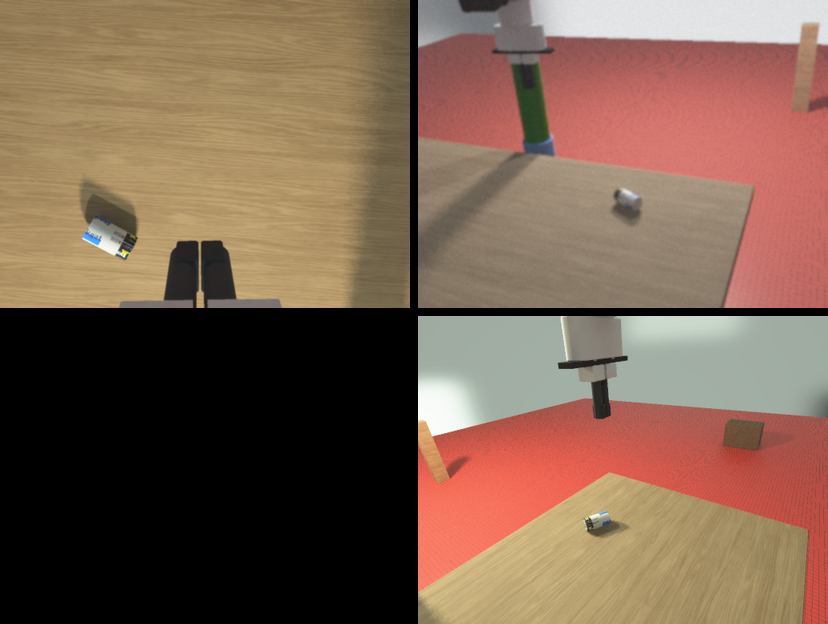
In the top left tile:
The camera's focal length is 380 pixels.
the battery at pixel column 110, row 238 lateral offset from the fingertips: Left: 110 mm
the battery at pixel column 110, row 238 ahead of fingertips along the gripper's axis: 288 mm
